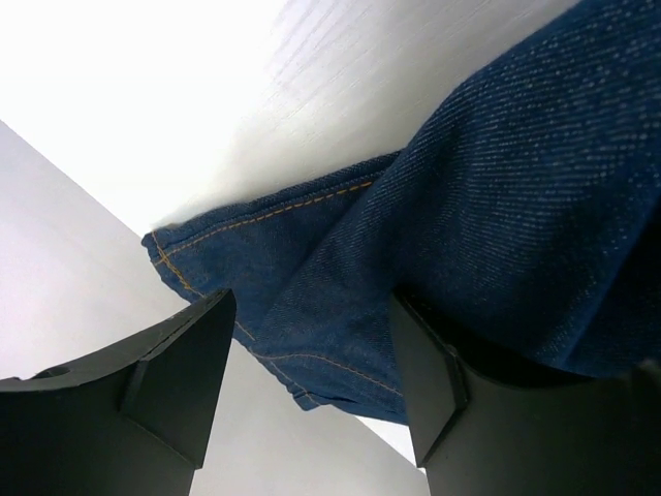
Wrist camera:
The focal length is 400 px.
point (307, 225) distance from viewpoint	14 cm
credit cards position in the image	no credit cards in view
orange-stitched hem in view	1
